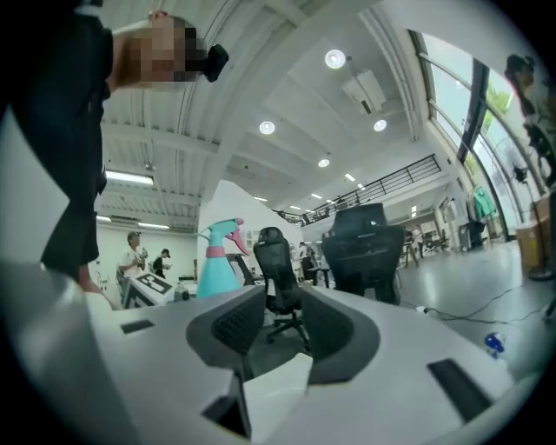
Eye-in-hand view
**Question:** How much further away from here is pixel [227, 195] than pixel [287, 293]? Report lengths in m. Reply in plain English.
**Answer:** Pixel [227, 195] is 2.52 m farther back.

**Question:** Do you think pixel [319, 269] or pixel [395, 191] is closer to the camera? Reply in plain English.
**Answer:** Closer: pixel [319, 269]

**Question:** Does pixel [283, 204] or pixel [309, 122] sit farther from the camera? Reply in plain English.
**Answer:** Pixel [283, 204], it's more distant.

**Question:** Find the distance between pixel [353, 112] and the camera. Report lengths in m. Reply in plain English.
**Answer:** 3.37 m, roughly.

